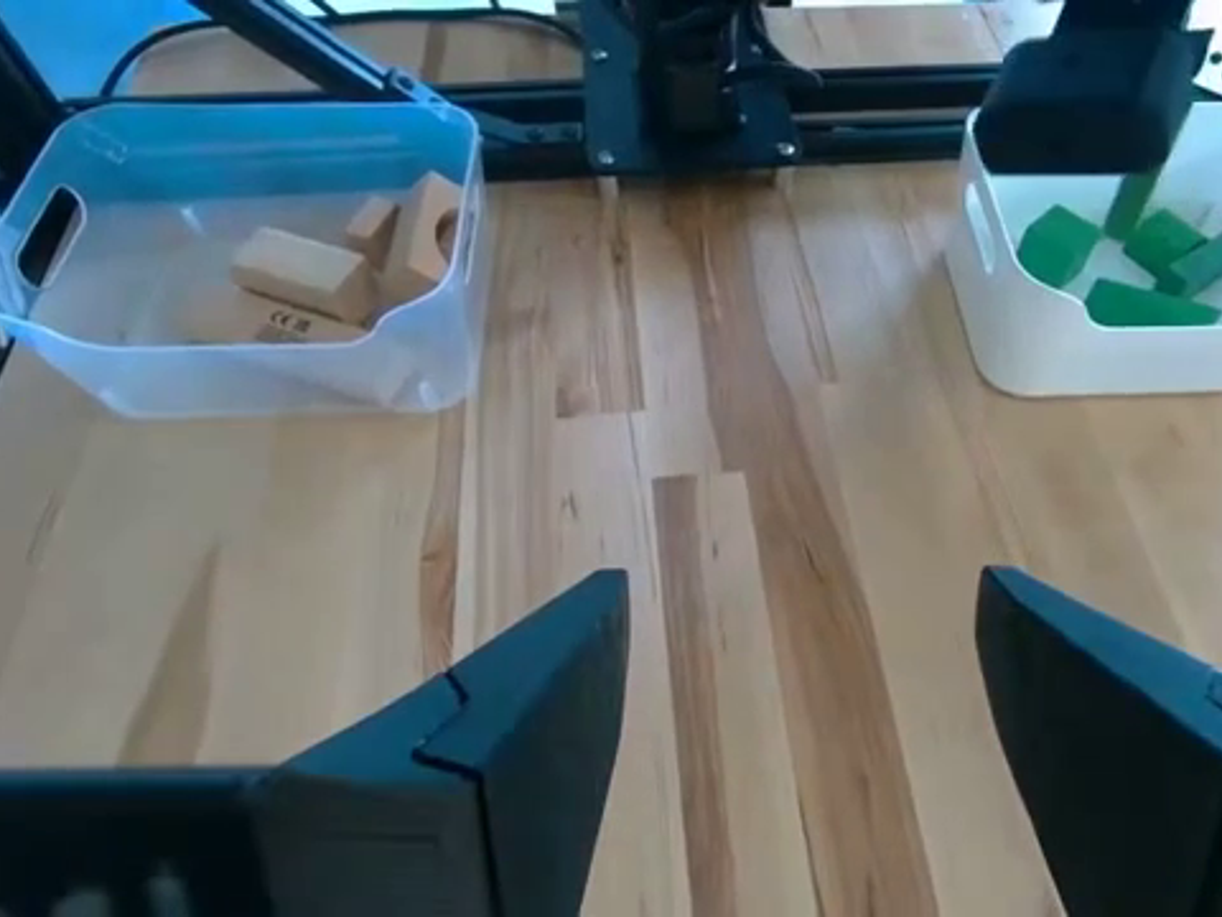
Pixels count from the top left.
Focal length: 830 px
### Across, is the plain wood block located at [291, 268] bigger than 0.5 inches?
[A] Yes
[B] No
[A]

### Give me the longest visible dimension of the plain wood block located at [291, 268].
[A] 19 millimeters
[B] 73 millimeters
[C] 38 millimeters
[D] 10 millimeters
[B]

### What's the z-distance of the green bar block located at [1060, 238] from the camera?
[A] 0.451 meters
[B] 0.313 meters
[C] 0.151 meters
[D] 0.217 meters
[A]

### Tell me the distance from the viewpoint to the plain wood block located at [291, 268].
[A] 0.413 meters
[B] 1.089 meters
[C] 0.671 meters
[A]

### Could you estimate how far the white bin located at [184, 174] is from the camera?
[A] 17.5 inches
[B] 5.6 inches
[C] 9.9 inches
[A]

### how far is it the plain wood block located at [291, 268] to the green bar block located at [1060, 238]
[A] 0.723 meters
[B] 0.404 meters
[B]

